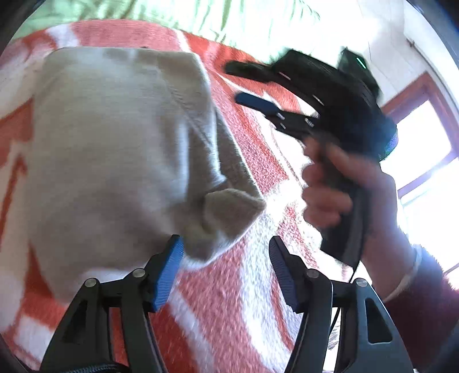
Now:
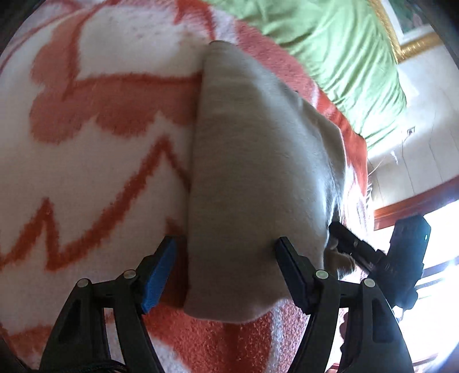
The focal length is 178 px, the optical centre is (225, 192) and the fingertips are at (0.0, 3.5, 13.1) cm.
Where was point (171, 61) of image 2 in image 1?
[15, 96]
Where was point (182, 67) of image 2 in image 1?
[24, 95]
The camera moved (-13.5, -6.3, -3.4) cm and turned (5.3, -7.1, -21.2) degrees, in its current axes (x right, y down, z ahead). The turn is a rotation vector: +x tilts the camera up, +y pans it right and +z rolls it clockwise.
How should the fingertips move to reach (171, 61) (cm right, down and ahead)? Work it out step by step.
Same point in image 1: (15, 96)
Lens distortion: too large to triangulate
Estimated depth ≈ 15.2 cm
Right of the camera ≈ -6.1 cm
Down from the camera ≈ -14.8 cm
Offset = (right, down, depth) − fingertips = (-6.1, -14.8, 15.2) − (0.0, 3.5, 13.1) = (-6.1, -18.3, 2.1) cm
Between the fingers? no
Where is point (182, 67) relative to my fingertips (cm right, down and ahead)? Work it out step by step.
Same point in image 1: (24, 95)
Lens distortion: too large to triangulate
Estimated depth ≈ 16.0 cm
Right of the camera ≈ -4.9 cm
Down from the camera ≈ -14.2 cm
Offset = (right, down, depth) − fingertips = (-4.9, -14.2, 16.0) − (0.0, 3.5, 13.1) = (-4.9, -17.7, 2.9) cm
Between the fingers? no
